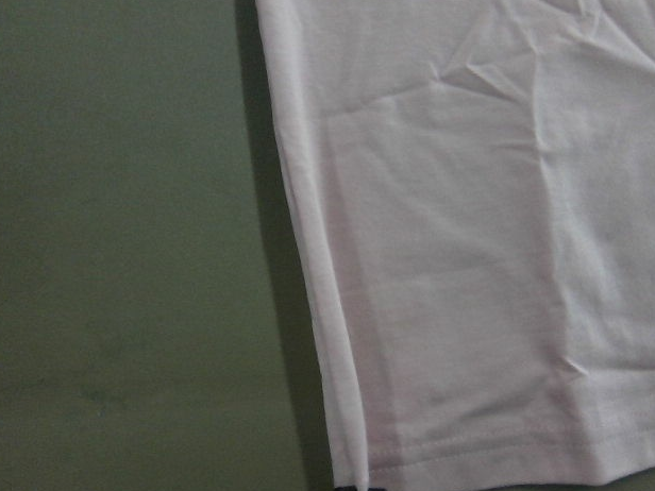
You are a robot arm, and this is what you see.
Between the surface at <397, 440> and the surface at <386, 484>, what's the distance? Reply in plain English.
About 0.6 in, straight-line.
The surface at <423, 348> — depth? Reply in plain English.
I'd estimate 6.8 in.
please estimate depth for the surface at <239, 447>
Reply in plain English.
It's roughly 6.4 in from the lens.
Along the viewing direction, how far away is the surface at <386, 484>? Reply in plain English.
6.6 in.
